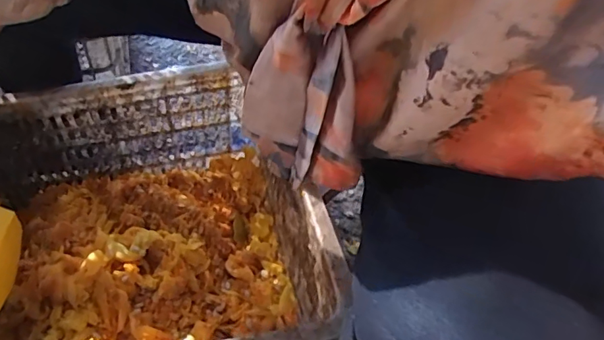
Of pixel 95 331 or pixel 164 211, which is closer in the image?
pixel 95 331

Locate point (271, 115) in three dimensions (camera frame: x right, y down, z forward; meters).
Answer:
(-0.022, -0.036, 0.321)

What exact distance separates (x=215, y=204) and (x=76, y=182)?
0.215 meters

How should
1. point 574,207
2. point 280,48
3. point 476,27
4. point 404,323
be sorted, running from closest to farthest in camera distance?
1. point 476,27
2. point 404,323
3. point 280,48
4. point 574,207

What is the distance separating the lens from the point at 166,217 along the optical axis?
0.649 m

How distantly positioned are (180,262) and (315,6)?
0.454m

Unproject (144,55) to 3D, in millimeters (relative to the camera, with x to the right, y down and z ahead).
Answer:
(-334, -242, 980)

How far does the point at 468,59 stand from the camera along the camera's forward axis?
234 mm

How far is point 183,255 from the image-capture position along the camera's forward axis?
0.627 m

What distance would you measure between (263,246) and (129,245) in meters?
0.184

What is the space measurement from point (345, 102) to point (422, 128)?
0.140 ft

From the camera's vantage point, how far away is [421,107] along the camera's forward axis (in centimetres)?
26.5

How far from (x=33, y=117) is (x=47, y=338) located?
0.270 metres

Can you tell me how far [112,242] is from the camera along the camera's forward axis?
59.5cm

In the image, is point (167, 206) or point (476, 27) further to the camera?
point (167, 206)

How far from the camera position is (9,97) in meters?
0.542

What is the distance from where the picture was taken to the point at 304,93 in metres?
0.301

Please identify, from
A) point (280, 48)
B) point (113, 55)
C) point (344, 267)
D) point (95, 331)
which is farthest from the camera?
point (113, 55)

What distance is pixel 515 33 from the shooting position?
0.220 metres

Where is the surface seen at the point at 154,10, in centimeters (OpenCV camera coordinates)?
(-15.8, -17.1, 49.6)

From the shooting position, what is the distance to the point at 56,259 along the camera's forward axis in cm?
56.5

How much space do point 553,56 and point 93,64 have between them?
0.749 m

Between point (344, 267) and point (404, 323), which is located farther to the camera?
point (344, 267)
